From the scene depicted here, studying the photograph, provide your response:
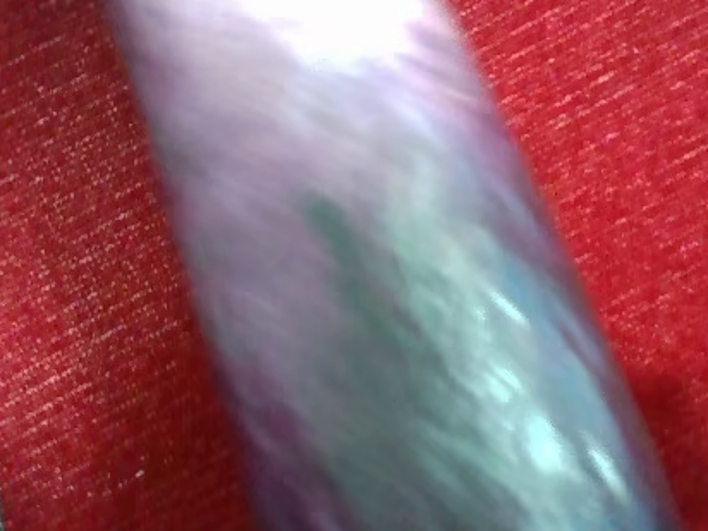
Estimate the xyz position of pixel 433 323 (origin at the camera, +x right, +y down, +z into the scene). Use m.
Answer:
(0.009, 0.007, 0.121)

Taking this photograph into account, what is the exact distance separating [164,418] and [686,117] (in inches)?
3.12

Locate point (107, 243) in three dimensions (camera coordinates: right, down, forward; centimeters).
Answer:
(-3.2, -0.3, 13.7)

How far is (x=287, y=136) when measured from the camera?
125 millimetres

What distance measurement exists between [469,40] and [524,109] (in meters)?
0.01

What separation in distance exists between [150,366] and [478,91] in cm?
5.5

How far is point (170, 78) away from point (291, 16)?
0.02 meters

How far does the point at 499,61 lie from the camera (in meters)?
0.14

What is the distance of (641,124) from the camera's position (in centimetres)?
13.8

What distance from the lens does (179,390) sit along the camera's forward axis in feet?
0.45

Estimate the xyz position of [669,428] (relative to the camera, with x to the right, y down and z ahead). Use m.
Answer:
(0.042, 0.022, 0.140)

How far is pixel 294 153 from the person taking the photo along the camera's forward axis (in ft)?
0.41

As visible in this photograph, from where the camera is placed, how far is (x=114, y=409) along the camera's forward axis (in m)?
0.14

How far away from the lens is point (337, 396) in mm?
123

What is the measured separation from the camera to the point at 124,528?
13.8 cm

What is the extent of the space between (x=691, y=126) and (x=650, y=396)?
1.44 inches

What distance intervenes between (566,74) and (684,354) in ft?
0.13

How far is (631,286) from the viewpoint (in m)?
0.14
